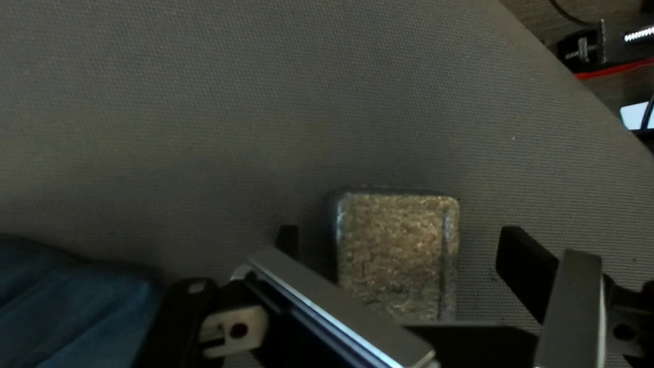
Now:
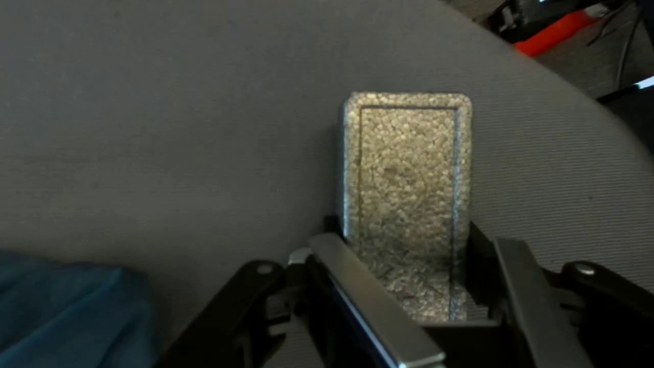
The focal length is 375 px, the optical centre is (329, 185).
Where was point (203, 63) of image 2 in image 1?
[258, 56]
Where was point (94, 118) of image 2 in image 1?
[128, 102]
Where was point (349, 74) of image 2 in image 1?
[415, 94]
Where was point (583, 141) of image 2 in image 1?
[635, 200]
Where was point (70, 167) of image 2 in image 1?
[95, 154]
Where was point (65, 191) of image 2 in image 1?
[86, 180]
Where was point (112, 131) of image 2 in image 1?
[146, 119]
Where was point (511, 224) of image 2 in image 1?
hidden
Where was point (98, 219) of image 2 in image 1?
[121, 215]
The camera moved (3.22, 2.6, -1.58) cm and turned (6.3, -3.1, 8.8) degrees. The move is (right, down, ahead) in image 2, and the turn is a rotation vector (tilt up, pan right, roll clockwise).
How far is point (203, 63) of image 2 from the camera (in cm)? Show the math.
Match in image 1: (258, 56)
Lens distortion: small
Corrected for the turn = (258, 56) rotated by (-6.3, 3.1, -8.8) degrees = (265, 112)
Disparity in x = 265 - 203 = 62 px
Pixels from centre = 265 - 329 = -64 px
Depth = (focal length · move right - pixels from centre · move ahead) / disparity = (375 · 3.22 - (-64) · (-1.58)) / 62 = (1207.5 - 101.12) / 62 = 1106.38 / 62 = 17.8 cm
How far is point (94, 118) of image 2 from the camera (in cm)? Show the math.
Match in image 1: (128, 102)
Lens distortion: small
Corrected for the turn = (128, 102) rotated by (-6.3, 3.1, -8.8) degrees = (149, 175)
Disparity in y = 175 - 118 = 57 px
Pixels from centre = 175 - 185 = -10 px
Depth = (focal length · move down - pixels from centre · move ahead) / disparity = (375 · 2.6 - (-10) · (-1.58)) / 57 = (975 - 15.8) / 57 = 959.2 / 57 = 16.8 cm
